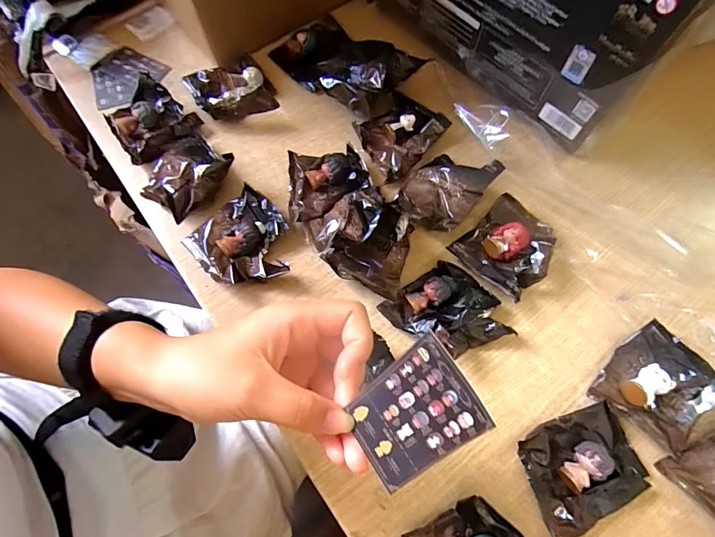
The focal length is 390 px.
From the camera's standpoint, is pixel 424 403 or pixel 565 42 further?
pixel 565 42

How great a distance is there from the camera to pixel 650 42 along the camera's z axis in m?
0.295

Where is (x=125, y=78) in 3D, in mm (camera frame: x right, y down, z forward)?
(-276, -226, 476)

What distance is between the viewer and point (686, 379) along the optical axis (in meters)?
0.308

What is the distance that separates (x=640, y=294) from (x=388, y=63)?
1.070 ft

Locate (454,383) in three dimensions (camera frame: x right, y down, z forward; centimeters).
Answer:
(4.0, 4.7, 15.7)

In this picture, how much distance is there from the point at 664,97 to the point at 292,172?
41.3cm

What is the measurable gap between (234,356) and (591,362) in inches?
12.03

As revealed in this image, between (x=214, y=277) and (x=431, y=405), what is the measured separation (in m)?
0.262

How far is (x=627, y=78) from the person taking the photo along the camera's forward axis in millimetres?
323

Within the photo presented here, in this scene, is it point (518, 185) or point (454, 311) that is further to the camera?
point (518, 185)

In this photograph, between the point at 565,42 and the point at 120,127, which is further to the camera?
the point at 120,127

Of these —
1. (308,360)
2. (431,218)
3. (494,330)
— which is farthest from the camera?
(431,218)

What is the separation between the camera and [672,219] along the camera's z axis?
384 mm

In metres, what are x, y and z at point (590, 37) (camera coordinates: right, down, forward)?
(0.192, -0.190, 0.322)

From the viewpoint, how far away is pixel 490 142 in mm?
410

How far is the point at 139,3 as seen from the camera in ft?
1.700

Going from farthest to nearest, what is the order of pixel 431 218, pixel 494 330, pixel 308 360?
pixel 431 218 > pixel 494 330 > pixel 308 360

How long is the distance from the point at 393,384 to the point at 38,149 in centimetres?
192.1

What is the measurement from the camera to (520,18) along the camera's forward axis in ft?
1.185

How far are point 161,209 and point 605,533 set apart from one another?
0.486 metres

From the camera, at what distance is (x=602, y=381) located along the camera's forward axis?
329mm

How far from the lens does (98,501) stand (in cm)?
33.6
